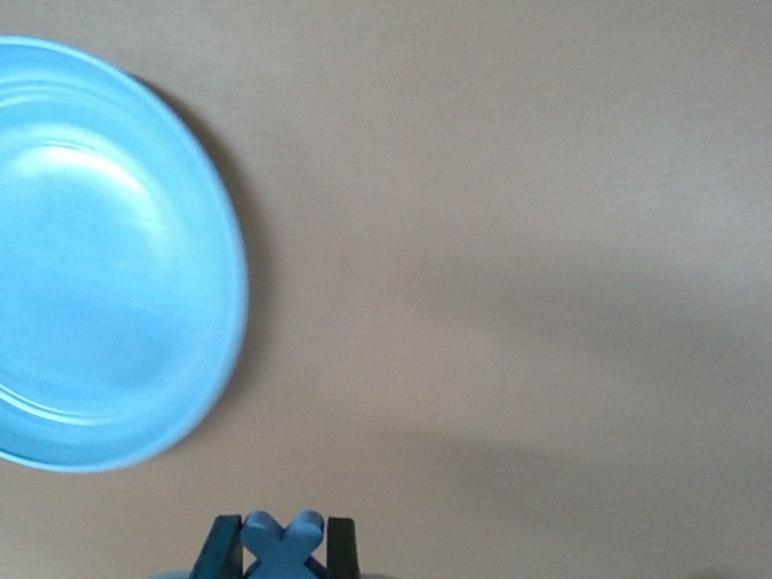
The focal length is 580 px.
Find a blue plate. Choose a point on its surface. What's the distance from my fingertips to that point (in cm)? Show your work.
Where the fingertips would meet: pixel (282, 571), depth ≈ 16.4 cm
Blue plate: pixel (45, 273), depth ≈ 28.3 cm
Forward = object depth - fingertip depth = 28.3 - 16.4 = 11.9 cm
Right of the fingertips ≈ -12.5 cm
Down from the fingertips ≈ -10.2 cm
Distance = sqrt(forward^2 + right^2 + down^2) = sqrt(11.9^2 + (-12.5)^2 + (-10.2)^2) = 20.0 cm
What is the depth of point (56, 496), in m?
0.326
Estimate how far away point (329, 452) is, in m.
0.294
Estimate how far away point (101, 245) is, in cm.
27.5
